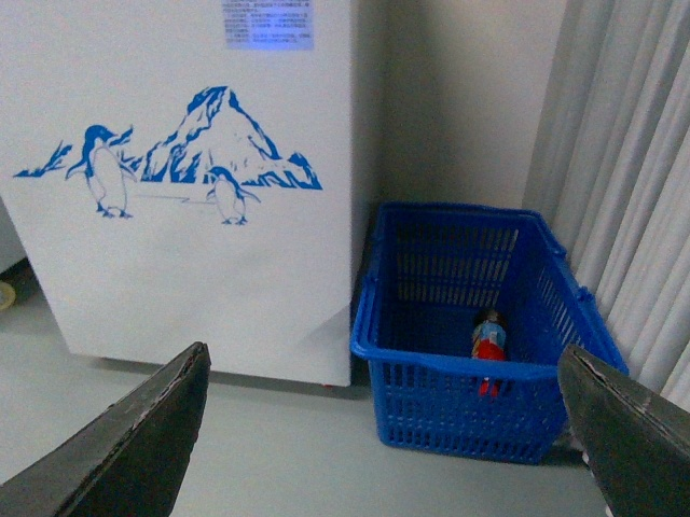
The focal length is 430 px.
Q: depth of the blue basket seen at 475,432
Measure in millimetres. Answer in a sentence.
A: Seen from the camera, the blue basket seen at 475,432 lies at a depth of 641 mm.
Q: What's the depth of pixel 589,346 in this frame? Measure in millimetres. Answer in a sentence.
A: Pixel 589,346 has a depth from the camera of 552 mm.
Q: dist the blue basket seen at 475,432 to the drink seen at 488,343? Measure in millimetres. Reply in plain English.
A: Straight-line distance, the blue basket seen at 475,432 to the drink seen at 488,343: 193 mm.
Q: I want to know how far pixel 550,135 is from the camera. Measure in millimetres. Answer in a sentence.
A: In camera coordinates, pixel 550,135 has a depth of 814 mm.
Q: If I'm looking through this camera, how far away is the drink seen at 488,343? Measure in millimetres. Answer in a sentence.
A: From where the picture was taken, the drink seen at 488,343 is about 787 mm away.
